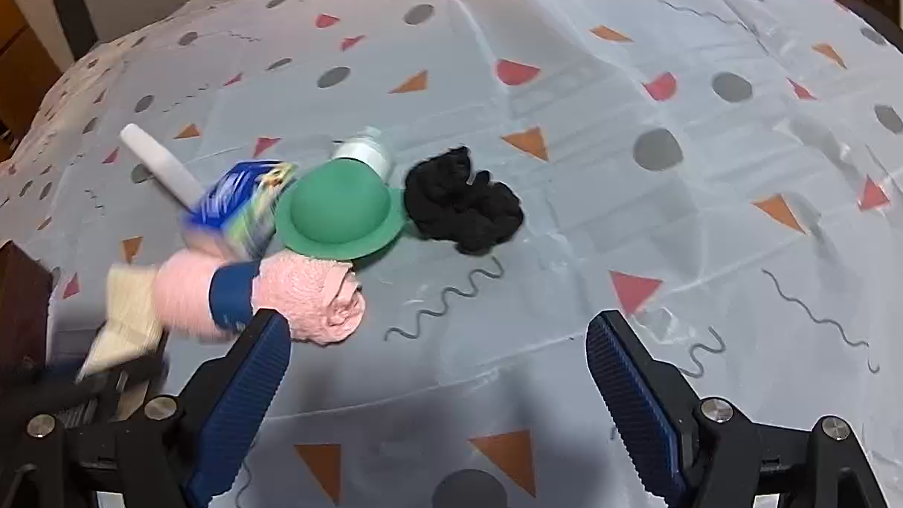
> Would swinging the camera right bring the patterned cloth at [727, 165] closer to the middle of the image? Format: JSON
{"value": "yes"}
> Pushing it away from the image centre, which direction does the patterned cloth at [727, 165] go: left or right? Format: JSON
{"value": "right"}
